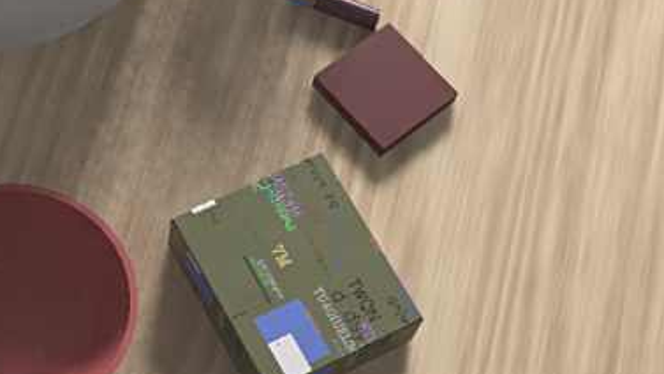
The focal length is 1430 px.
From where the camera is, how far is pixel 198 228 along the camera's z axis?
58.6 cm

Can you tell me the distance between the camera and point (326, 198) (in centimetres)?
60.1

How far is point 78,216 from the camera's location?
57.6cm

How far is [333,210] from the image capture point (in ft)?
1.966

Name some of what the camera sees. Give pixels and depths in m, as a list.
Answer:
- battery (333, 4): 0.667 m
- bowl (6, 304): 0.583 m
- tile (384, 89): 0.652 m

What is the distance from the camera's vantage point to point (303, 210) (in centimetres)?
59.7

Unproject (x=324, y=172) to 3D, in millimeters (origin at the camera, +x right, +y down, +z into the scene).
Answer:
(-3, -6, 607)

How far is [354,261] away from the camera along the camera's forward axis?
1.937 ft

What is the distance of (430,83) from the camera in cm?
65.7

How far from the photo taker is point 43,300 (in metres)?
0.586
